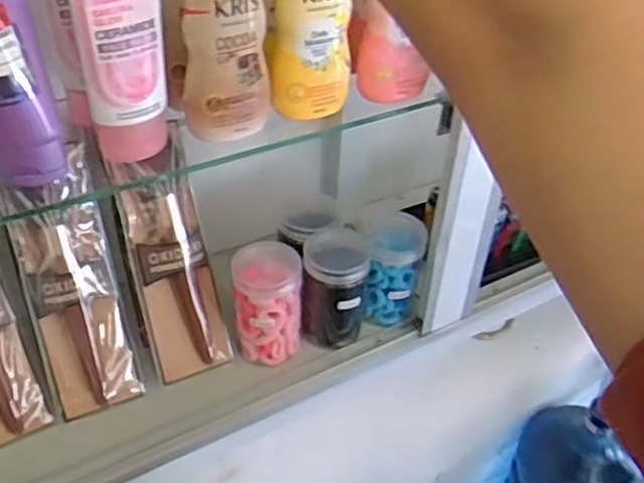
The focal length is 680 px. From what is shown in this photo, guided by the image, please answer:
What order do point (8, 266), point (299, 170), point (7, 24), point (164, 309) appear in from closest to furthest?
1. point (7, 24)
2. point (8, 266)
3. point (164, 309)
4. point (299, 170)

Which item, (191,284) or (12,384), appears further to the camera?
(191,284)

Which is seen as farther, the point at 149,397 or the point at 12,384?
the point at 149,397

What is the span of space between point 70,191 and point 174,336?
0.14 metres

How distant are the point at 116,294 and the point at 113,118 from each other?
0.17 m

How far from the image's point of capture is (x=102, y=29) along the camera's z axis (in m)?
0.35

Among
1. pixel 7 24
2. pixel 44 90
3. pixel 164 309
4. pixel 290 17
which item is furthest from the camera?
pixel 164 309

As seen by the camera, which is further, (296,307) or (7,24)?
(296,307)

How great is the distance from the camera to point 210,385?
56.2 centimetres

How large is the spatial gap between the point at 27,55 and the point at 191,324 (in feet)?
0.86

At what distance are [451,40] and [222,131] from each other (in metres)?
0.21

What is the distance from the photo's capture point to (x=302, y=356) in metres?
0.58

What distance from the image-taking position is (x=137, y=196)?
50.6 centimetres

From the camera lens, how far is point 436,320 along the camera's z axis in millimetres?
614

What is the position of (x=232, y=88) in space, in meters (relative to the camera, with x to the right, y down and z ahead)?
(-0.053, -0.092, 0.404)

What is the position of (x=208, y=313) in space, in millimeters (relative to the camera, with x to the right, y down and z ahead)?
(-92, 58, 550)

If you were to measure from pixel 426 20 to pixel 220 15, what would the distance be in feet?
0.56

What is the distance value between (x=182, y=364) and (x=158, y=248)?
100 millimetres

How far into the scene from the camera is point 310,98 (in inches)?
17.38

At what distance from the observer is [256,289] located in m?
0.52

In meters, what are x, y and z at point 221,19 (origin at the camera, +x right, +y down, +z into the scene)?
(-0.055, -0.122, 0.373)

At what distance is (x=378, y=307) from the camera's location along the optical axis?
0.59 metres

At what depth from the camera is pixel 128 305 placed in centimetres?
52.6
